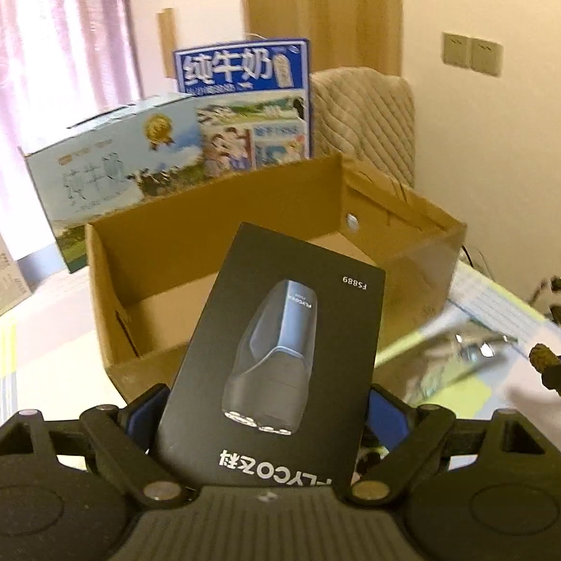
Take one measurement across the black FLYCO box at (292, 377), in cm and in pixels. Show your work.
Physical span ≈ 7.3 cm
Opposite edges: (189, 344), (367, 401)
Span in the image = √((367 − 189)² + (401 − 344)²) = 187 px
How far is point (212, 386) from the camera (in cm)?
12.7
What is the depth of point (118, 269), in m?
0.389
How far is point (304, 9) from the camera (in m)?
0.562
